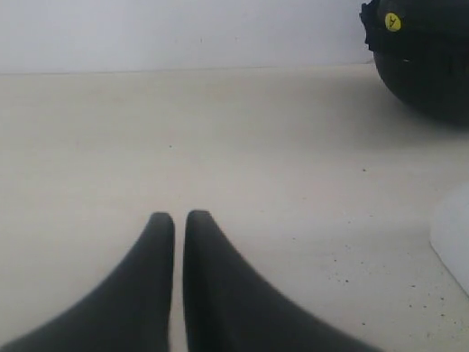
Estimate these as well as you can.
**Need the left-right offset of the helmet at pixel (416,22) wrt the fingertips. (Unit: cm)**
23.1 centimetres to the right

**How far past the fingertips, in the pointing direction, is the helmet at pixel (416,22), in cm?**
35.9 centimetres

